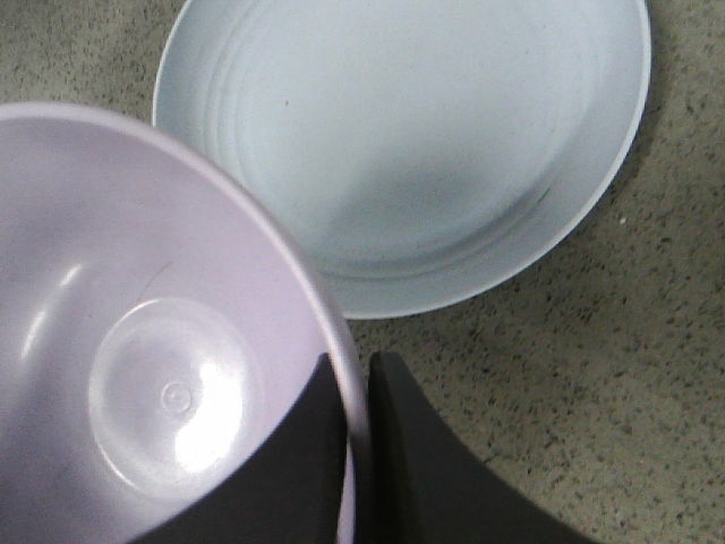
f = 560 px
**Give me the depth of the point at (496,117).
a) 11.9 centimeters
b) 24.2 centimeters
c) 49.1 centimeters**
b

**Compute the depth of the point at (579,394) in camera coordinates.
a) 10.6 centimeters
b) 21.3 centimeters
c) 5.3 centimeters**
b

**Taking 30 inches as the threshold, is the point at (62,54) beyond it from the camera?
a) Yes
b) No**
b

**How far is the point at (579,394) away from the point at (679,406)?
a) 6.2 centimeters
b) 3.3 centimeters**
b

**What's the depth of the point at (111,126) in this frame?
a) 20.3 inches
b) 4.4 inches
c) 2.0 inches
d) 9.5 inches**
b

